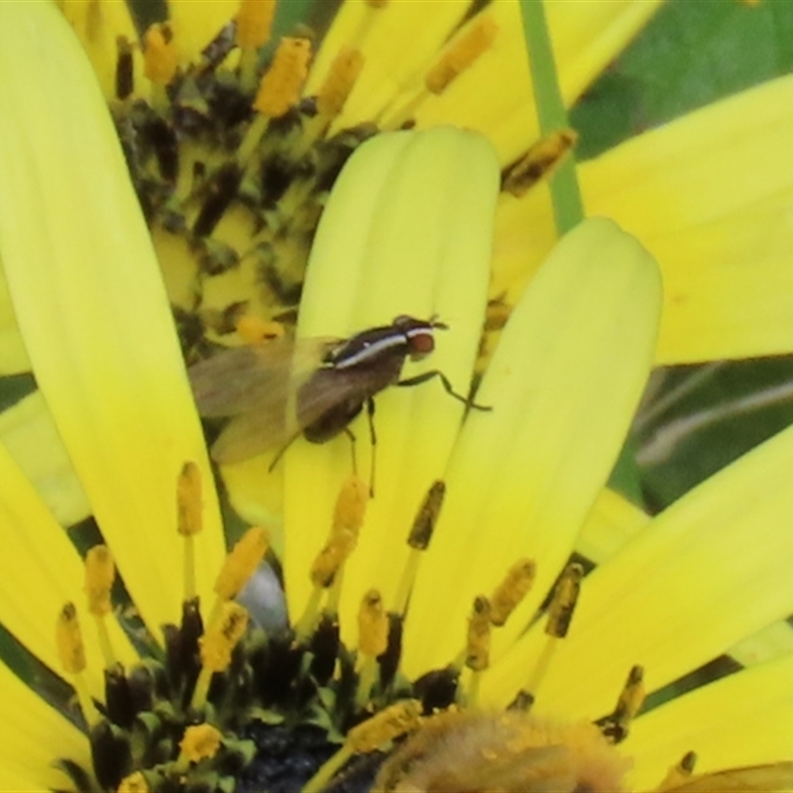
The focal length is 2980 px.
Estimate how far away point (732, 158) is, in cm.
10.5
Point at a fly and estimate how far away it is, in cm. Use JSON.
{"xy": [307, 385], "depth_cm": 9.4}
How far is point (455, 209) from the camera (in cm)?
9.7
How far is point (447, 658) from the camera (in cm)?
9.6
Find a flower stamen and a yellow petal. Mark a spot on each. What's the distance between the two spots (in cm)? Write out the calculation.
Flower stamen: pixel (334, 553), depth ~ 9.1 cm
Yellow petal: pixel (376, 282), depth ~ 9.7 cm
Difference across the image ~ 0.9 cm
Depth difference = 9.7 - 9.1 = 0.6 cm
Straight-line distance = sqrt(difference across the image**2 + depth difference**2) = sqrt(0.9**2 + 0.6**2) = 1.1 cm
